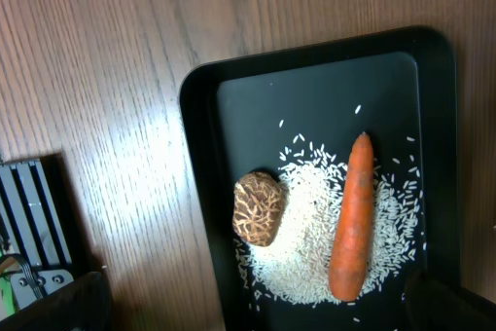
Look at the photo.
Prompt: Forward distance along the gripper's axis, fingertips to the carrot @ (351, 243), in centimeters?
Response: 12.9 cm

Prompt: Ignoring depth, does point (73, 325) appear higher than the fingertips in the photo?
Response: no

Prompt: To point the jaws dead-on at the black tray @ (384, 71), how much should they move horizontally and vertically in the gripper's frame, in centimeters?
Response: 9.6 cm right, 3.9 cm up

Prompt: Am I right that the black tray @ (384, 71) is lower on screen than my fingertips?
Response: no

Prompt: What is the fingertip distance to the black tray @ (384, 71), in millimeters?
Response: 205 mm

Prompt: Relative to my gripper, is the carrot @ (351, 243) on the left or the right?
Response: right

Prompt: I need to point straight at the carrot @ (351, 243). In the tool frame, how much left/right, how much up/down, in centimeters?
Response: 7.4 cm right, 8.5 cm down

